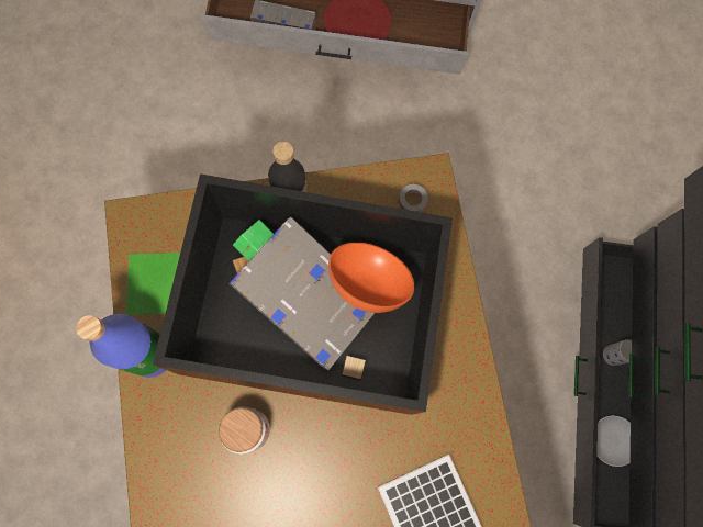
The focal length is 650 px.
How much is the distance from the tile at 149,282 to the book at 300,294?
The real-world distance between the tile at 149,282 and the book at 300,294 is approximately 0.285 m.
Order the jar at 244,429 and the tile at 149,282 by distance to the camera: which is closest?
In the depth comparison of the jar at 244,429 and the tile at 149,282, the closer one is the jar.
Tell me the distance from the viewpoint to the book at 300,294.
Measured from the camera, the book at 300,294 is 1.048 m away.
The bottle at 122,343 and the spot at 311,363: which is further from the camera?
Measured from the camera, the farther of the bottle at 122,343 and the spot at 311,363 is the spot at 311,363.
From where the camera sits, does the spot at 111,411 lie nearer than the spot at 264,309? Reply YES or NO.
NO
